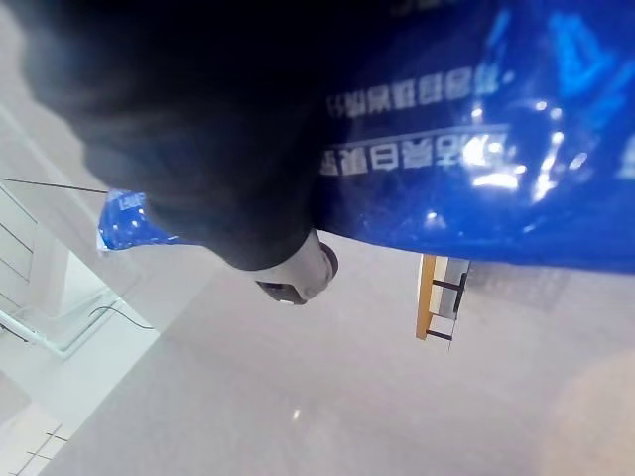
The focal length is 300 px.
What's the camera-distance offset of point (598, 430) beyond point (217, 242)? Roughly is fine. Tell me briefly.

Just about 20 in.

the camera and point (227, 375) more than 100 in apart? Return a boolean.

false

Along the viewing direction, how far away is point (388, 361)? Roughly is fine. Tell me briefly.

Approximately 30 in.

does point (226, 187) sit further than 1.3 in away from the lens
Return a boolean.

true

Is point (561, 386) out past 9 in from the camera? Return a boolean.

true

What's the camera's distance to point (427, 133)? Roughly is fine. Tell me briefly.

3 in from the camera.

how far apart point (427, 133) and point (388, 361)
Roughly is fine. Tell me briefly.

Best guess: 30 in.

